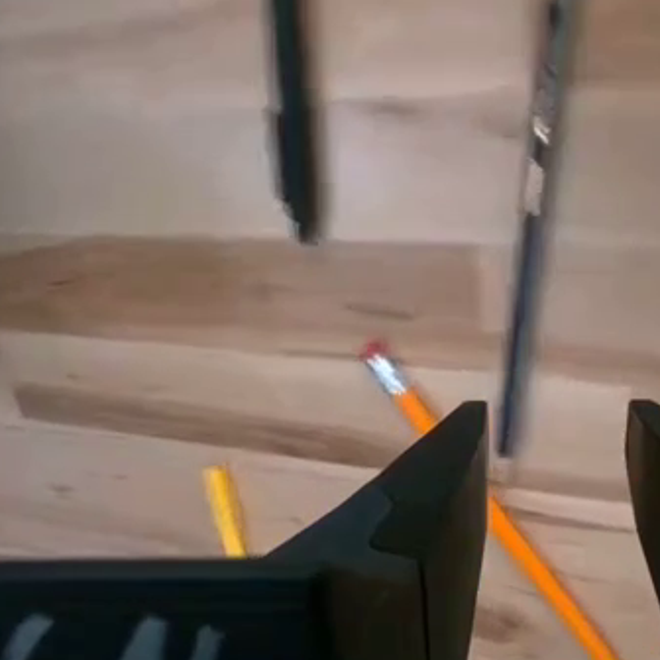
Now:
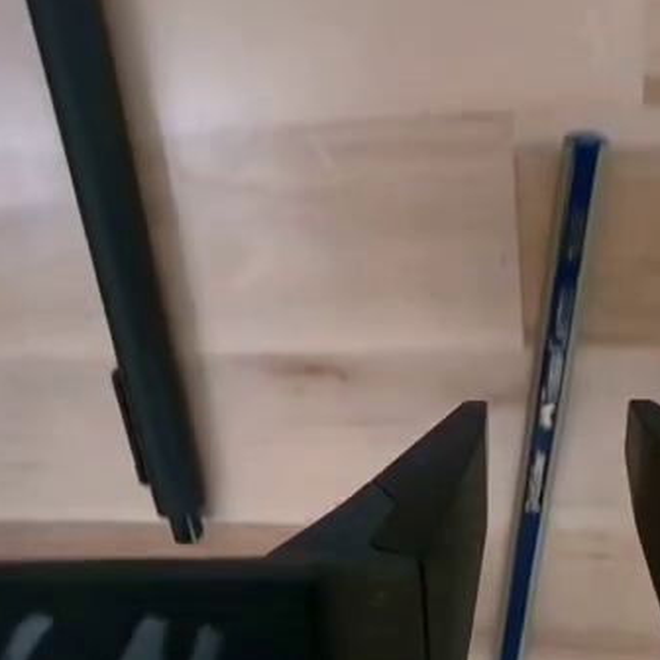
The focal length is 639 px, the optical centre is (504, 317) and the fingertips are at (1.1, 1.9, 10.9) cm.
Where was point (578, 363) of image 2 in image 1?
[567, 97]
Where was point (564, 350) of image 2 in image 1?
[557, 85]
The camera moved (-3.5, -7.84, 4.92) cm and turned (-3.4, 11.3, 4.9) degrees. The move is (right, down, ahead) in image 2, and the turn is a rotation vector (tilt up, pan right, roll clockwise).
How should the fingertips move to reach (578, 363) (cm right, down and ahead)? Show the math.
Same point in image 1: (567, 97)
Lens distortion: small
With the camera's turn undone = (567, 97) rotated by (3.4, -11.3, -4.9) degrees = (419, 54)
Shift in y = 54 - 363 = -309 px
Pixels from centre = 54 - 317 = -263 px
Depth = (focal length * move down - pixels from centre * move ahead) / shift = (639 * (-7.84) - (-263) * 4.92) / (-309) = (-5009.76 - (-1293.96)) / (-309) = -3715.8 / (-309) = 12.0 cm
Right of the camera = (x - centre x) * depth / focal length = (578 - 504) * 12.0 / 639 = 1.4 cm
Down from the camera = (y - centre y) * depth / focal length = (363 - 317) * 12.0 / 639 = 0.9 cm
From the fingertips = (right, down, depth) - fingertips = (1.4, 0.9, 12.0) - (1.1, 1.9, 10.9) = (0.3, -1.0, 1.1) cm
Between the fingers? maybe
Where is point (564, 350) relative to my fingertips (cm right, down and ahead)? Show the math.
Same point in image 1: (557, 85)
Lens distortion: small
With the camera's turn undone = (557, 85) rotated by (3.4, -11.3, -4.9) degrees = (408, 41)
Shift in y = 41 - 350 = -309 px
Pixels from centre = 41 - 317 = -276 px
Depth = (focal length * move down - pixels from centre * move ahead) / shift = (639 * (-7.84) - (-276) * 4.92) / (-309) = (-5009.76 - (-1357.92)) / (-309) = -3651.84 / (-309) = 11.8 cm
Right of the camera = (x - centre x) * depth / focal length = (564 - 504) * 11.8 / 639 = 1.1 cm
Down from the camera = (y - centre y) * depth / focal length = (350 - 317) * 11.8 / 639 = 0.6 cm
From the fingertips = (right, down, depth) - fingertips = (1.1, 0.6, 11.8) - (1.1, 1.9, 10.9) = (0.0, -1.3, 0.9) cm
Between the fingers? maybe
